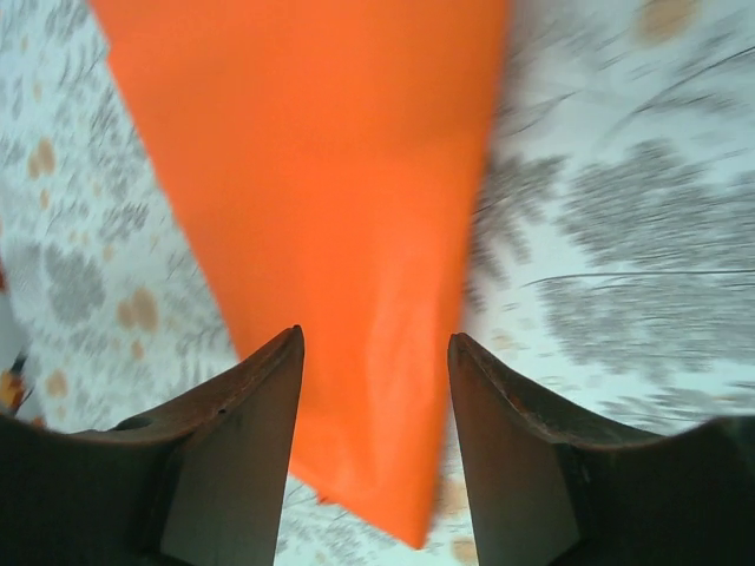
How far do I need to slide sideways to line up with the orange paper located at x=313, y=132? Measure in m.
About 0.03 m to the left.
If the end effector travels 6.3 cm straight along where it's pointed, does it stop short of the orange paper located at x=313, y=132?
Yep
